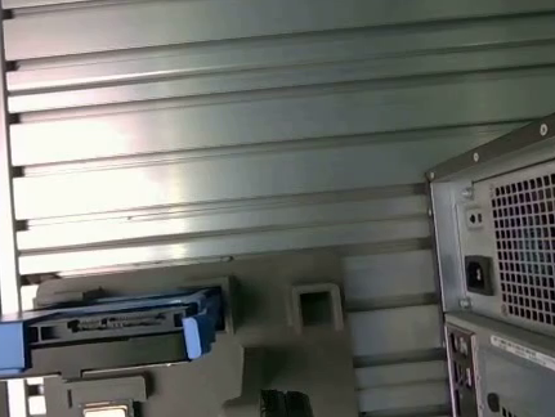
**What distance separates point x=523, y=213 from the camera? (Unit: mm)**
roughly 277 mm

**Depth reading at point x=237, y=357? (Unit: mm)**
roughly 355 mm

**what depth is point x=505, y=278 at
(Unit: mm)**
roughly 299 mm

